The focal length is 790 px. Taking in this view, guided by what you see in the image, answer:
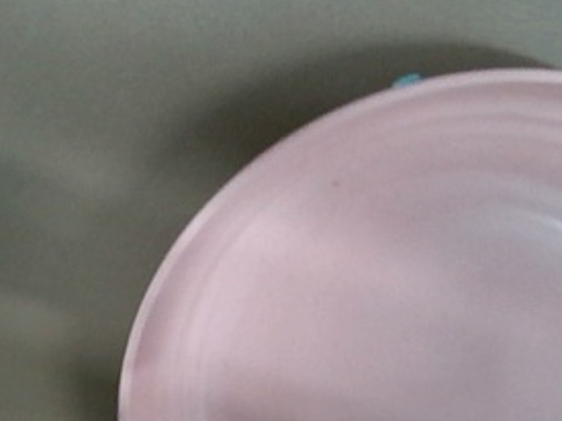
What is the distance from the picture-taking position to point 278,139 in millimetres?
222

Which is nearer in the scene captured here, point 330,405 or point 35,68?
point 35,68

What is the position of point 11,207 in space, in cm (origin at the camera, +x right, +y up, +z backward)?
(-7.8, 0.1, -22.4)

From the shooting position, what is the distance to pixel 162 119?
21.8 centimetres

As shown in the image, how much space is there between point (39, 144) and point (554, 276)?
0.152m

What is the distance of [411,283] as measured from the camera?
0.233m

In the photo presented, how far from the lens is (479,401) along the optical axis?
245mm

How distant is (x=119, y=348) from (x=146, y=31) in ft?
0.310

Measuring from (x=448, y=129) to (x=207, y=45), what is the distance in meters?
0.068

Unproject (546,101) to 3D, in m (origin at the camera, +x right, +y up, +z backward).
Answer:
(0.068, 0.028, -0.213)

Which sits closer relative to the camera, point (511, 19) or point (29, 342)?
point (511, 19)

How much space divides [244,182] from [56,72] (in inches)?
2.37

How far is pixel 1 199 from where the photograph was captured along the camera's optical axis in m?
0.223

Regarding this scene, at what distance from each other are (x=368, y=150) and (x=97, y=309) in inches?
3.64

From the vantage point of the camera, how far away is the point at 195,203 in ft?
0.740

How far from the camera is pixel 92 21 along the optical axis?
0.210 metres

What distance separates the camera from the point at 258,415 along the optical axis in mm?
243

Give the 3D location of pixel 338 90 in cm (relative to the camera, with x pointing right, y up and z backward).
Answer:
(1.5, 3.2, -21.8)

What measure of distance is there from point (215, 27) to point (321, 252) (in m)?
0.069

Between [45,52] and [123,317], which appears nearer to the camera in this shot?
[45,52]

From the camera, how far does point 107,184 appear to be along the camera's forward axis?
223mm
